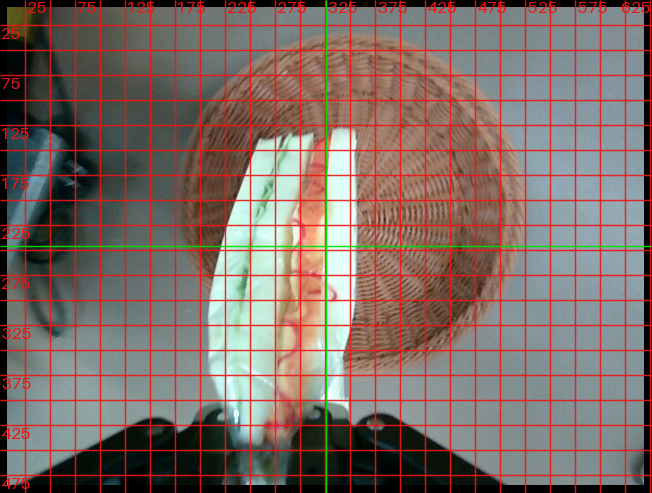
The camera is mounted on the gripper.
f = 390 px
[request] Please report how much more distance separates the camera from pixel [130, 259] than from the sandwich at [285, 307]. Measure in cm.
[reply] ~29.6 cm
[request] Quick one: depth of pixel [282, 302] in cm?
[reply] ~13.9 cm
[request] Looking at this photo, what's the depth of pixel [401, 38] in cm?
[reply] ~33.1 cm
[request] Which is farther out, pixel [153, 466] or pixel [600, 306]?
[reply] pixel [600, 306]
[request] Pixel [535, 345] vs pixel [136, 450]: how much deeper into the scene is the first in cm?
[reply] ~29.7 cm
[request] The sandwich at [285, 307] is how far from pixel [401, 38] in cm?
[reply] ~29.1 cm
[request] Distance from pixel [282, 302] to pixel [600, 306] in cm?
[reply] ~36.7 cm
